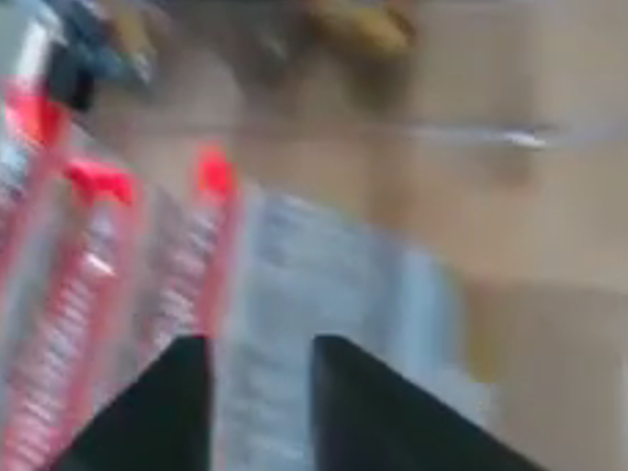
For my depth test, please say which of the point at (626, 296) and the point at (370, 287) is the farther object. Return JSON. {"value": "point at (626, 296)"}
Which has more distance from the camera: the point at (128, 398) or the point at (375, 194)? Return JSON. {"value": "point at (375, 194)"}
Please determine how far apart the point at (128, 398) and the point at (577, 334) are. Report lengths in inches. A rough figure will do. Return JSON. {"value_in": 9}
hey which is further back, the point at (615, 169) or the point at (4, 221)
Return JSON. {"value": "point at (615, 169)"}
Checking: how far is the point at (577, 334) from my camera right now (inches)? A rough figure will do. Return JSON. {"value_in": 12}
